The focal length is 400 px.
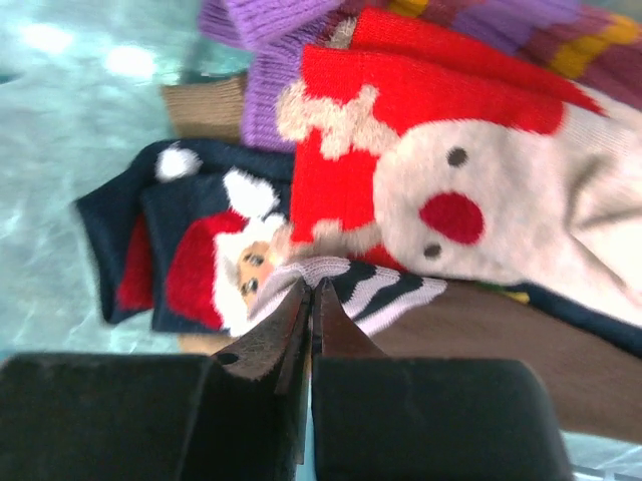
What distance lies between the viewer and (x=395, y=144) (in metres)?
0.13

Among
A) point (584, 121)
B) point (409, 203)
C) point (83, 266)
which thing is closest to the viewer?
point (584, 121)

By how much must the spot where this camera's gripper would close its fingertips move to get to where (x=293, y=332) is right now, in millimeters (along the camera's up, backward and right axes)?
(-3, 57, -3)

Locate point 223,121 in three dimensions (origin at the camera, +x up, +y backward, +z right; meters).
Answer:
(0.043, -0.146, -0.039)

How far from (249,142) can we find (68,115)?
81 mm

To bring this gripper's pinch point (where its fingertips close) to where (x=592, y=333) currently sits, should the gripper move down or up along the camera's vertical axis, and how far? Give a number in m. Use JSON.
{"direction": "down", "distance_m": 0.026}

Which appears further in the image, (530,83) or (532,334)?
(532,334)

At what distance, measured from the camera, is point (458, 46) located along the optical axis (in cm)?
11.3

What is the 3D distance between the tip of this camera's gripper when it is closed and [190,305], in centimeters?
5.7

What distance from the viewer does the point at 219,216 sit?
0.502ft

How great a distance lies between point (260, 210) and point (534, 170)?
0.10 m

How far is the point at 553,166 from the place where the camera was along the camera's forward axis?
12.0cm

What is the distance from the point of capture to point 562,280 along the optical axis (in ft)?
0.46

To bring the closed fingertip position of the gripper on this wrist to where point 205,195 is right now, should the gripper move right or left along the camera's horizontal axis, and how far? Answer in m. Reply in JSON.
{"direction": "left", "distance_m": 0.041}

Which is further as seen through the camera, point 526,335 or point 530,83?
point 526,335

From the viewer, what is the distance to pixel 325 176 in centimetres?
13.3

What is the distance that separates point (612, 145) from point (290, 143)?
4.00 inches

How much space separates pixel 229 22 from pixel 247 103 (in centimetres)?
2.7

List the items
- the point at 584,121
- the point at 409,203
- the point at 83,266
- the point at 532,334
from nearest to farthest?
1. the point at 584,121
2. the point at 409,203
3. the point at 532,334
4. the point at 83,266

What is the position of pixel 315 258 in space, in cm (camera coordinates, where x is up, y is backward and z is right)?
(-0.7, -14.3, -0.5)

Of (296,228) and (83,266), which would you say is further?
(83,266)

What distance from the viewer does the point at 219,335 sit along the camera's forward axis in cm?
19.0

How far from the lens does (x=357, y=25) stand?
0.372 ft

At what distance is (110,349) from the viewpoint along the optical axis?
9.58 inches

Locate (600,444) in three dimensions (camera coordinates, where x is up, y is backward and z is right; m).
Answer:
(-0.149, -0.281, 0.196)

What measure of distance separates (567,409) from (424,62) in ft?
0.57
